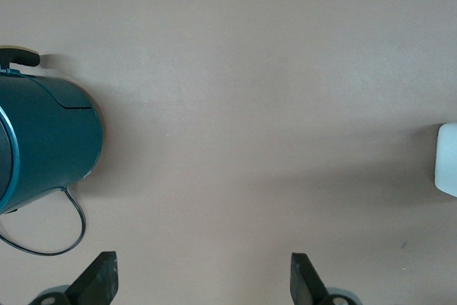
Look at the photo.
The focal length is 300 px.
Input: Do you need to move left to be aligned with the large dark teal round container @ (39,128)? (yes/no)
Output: Yes
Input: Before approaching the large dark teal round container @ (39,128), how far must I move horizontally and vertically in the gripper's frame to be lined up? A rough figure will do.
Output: 25 cm to the left, 8 cm up
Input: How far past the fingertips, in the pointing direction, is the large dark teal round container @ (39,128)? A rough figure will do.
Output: 26 cm
